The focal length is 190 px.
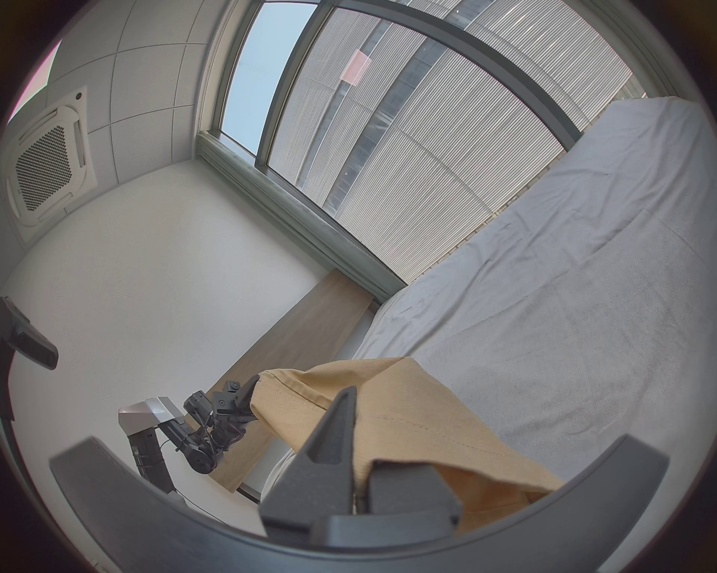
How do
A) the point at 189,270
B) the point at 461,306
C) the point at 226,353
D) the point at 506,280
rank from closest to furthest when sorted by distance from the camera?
the point at 506,280, the point at 461,306, the point at 226,353, the point at 189,270

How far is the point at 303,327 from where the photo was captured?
1.143 meters

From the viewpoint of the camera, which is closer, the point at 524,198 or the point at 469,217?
the point at 524,198

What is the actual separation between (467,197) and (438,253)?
412mm

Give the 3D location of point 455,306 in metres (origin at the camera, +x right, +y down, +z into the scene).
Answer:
(0.330, 0.064, 0.608)

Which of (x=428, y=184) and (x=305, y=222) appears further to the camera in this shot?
(x=305, y=222)

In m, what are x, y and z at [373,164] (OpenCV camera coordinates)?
(0.098, -0.792, 1.115)

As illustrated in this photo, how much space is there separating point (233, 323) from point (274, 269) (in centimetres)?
49.6

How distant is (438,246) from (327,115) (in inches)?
46.39

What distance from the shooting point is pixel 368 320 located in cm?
153.0

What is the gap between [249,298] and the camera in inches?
44.55

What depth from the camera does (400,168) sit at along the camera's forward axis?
1.055 m

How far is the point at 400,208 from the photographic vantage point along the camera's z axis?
1.201 meters

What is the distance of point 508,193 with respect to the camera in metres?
0.830

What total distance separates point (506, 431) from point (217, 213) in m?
1.977

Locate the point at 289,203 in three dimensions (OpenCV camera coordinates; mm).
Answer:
(-514, -627, 1326)

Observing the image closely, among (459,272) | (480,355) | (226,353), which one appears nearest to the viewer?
(480,355)

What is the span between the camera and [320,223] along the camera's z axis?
134.1 cm

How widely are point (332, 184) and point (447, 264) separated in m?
0.994

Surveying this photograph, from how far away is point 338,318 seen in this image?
4.225 feet

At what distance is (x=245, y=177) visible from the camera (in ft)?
4.397

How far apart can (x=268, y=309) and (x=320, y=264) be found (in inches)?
23.01

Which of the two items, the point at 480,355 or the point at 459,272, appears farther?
the point at 459,272
